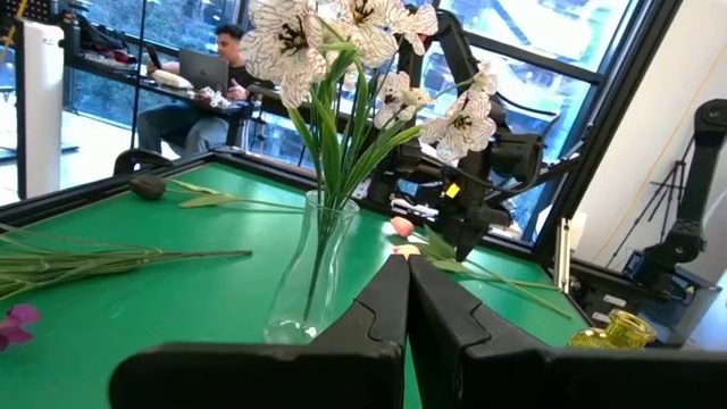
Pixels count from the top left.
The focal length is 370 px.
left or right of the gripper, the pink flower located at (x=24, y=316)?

left

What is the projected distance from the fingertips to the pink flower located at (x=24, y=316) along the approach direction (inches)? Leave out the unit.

5.0

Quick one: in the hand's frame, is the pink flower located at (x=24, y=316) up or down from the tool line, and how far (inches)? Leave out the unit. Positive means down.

4.3

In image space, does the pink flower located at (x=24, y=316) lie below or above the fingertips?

below

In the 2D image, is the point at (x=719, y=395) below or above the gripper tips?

below

